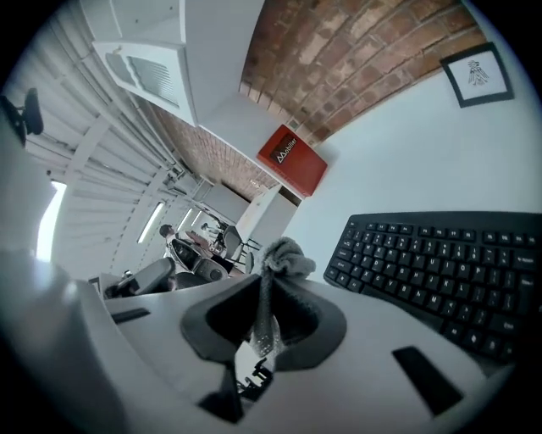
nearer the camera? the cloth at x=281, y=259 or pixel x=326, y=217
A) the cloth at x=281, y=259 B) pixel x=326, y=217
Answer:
A)
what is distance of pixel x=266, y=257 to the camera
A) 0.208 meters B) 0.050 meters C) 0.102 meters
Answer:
C)
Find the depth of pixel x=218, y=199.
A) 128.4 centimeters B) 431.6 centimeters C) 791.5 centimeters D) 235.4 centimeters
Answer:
D)
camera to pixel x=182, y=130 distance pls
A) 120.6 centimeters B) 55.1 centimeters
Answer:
A)
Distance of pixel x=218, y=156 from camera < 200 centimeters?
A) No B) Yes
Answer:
B)
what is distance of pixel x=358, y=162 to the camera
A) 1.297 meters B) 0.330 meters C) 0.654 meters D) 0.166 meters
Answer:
B)
